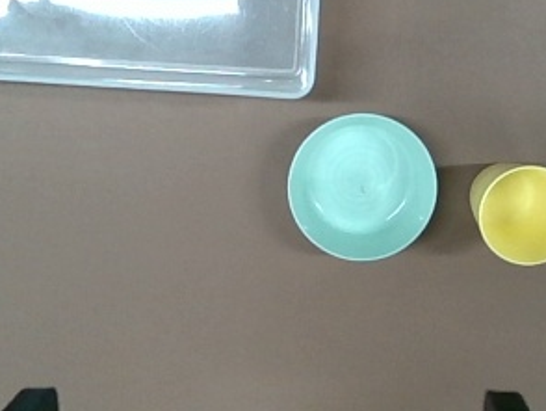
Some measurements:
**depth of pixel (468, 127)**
59.9 cm

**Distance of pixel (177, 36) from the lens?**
59.8 cm

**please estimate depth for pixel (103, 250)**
63.9 cm

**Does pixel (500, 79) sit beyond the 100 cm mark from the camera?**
no

